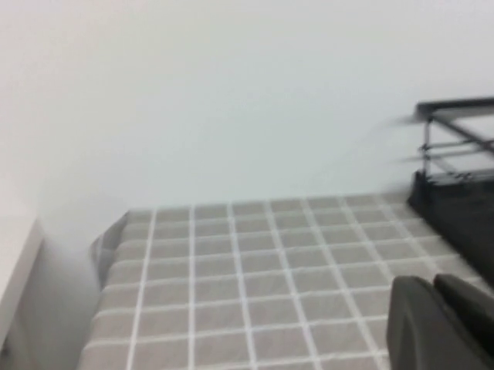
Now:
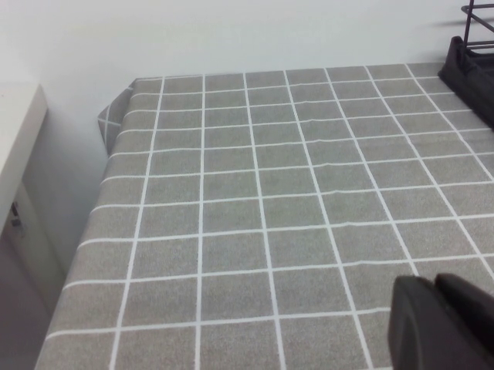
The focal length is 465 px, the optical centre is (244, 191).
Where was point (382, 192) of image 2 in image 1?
[364, 321]
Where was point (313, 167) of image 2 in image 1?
[298, 296]
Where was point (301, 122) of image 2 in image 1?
[285, 250]
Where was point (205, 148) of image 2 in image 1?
[195, 277]
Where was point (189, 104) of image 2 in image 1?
[179, 233]
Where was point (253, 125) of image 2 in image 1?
[240, 253]
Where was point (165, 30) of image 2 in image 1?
[158, 167]
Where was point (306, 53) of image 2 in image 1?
[286, 184]
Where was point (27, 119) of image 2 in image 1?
[24, 252]
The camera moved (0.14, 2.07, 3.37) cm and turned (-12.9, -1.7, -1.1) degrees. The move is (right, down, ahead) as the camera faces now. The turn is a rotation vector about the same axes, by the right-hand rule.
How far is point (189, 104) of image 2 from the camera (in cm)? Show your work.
Match in image 1: (179, 233)
Lens distortion: small
Without the rotation = (179, 233) rotated by (12.9, 1.7, 1.1) degrees = (193, 127)
Shift in y = 127 - 104 = 23 px
Pixels from centre = 127 - 191 = -64 px
Depth = (focal length * move down - pixels from centre * move ahead) / shift = (465 * 2.07 - (-64) * 3.37) / 23 = (962.55 - (-215.68)) / 23 = 1178.23 / 23 = 51.2 cm
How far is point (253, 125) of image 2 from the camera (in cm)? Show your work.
Match in image 1: (240, 253)
Lens distortion: small
Without the rotation = (240, 253) rotated by (12.9, 1.7, 1.1) degrees = (254, 148)
Shift in y = 148 - 125 = 23 px
Pixels from centre = 148 - 191 = -43 px
Depth = (focal length * move down - pixels from centre * move ahead) / shift = (465 * 2.07 - (-43) * 3.37) / 23 = (962.55 - (-144.91)) / 23 = 1107.46 / 23 = 48.2 cm
